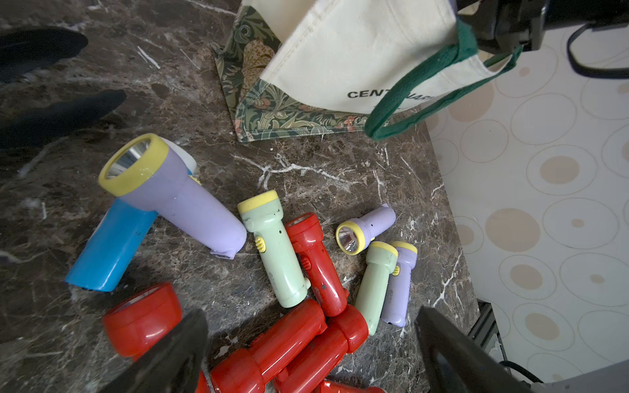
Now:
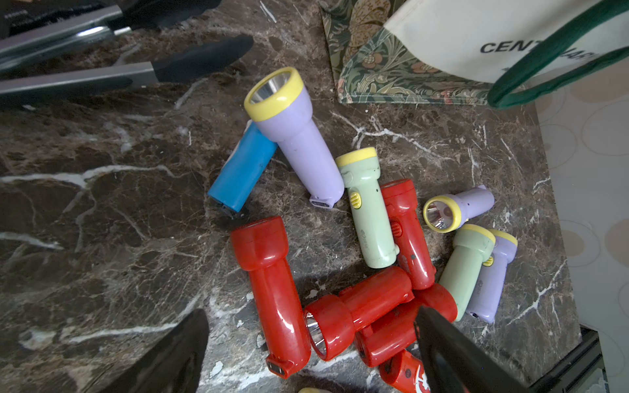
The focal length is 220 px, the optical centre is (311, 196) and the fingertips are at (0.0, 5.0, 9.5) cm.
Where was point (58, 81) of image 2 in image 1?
out of view
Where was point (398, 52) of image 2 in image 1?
[282, 97]
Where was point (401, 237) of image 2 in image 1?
[311, 270]
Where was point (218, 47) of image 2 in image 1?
[71, 107]
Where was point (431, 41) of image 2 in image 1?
[307, 89]
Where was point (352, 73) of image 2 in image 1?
[248, 114]
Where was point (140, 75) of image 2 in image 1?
out of view
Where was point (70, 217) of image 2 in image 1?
out of view
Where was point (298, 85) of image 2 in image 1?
[161, 152]
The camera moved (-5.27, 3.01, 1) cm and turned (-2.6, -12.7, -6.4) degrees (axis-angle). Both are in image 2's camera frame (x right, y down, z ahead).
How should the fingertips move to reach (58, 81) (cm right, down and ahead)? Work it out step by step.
Same point in image 1: out of view, so can't triangulate
Depth ≈ 15.0 cm
Right of the camera ≈ -17.3 cm
Down from the camera ≈ -7.4 cm
From the fingertips = (right, down, depth) - fingertips = (-17.3, -7.4, 15.0) - (0.0, 5.0, 9.5) = (-17.3, -12.4, 5.5) cm
Between the fingers? no
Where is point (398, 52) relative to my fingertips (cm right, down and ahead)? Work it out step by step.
Same point in image 1: (282, 97)
Lens distortion: small
Corrected for the turn = (282, 97) rotated by (2.6, 12.7, 6.4) degrees = (343, 85)
Parallax in x = 343 - 398 = -55 px
Pixels from centre = 343 - 311 = 32 px
Depth = (focal length · move right - pixels from centre · move ahead) / parallax = (220 · (-5.27) - 32 · 1) / (-55) = (-1159.4 - 32) / (-55) = -1191.4 / (-55) = 21.7 cm
Right of the camera ≈ 8.6 cm
Down from the camera ≈ -13.4 cm
From the fingertips = (right, down, depth) - fingertips = (8.6, -13.4, 21.7) - (0.0, 5.0, 9.5) = (8.6, -18.4, 12.2) cm
Between the fingers? no
